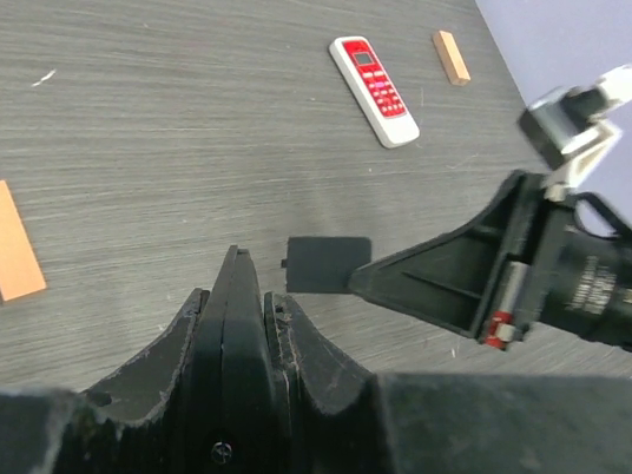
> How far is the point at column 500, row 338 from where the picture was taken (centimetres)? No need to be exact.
I'd say 29 cm.
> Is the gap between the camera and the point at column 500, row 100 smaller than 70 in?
yes
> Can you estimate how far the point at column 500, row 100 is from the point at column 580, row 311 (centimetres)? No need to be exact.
approx 53 cm
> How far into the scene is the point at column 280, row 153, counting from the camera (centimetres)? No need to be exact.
It's roughly 46 cm from the lens.
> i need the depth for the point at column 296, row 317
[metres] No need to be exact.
It's about 0.12 m away.
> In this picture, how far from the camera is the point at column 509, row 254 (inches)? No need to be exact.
The depth is 12 in.
